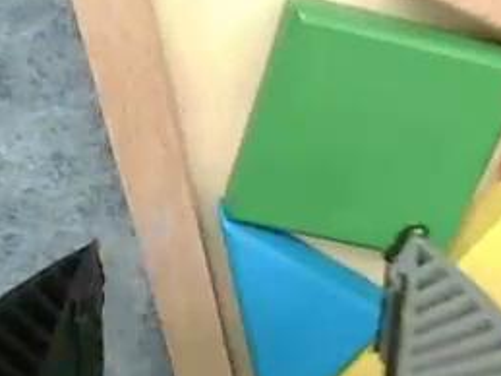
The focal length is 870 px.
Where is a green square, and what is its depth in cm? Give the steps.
Location: (380, 113)
Opposite edges: (255, 100), (484, 165)
Apparent size = sqrt((484 - 255)**2 + (165 - 100)**2) = 238 px
Physical size ~ 3.5 cm
Depth = focal length * physical size / apparent size = 870 * 3.5 / 238 = 12.8 cm
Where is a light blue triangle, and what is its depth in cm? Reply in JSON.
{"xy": [312, 309], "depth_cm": 14.2}
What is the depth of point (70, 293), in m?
0.117
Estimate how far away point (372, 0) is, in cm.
12.6
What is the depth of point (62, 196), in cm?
14.5
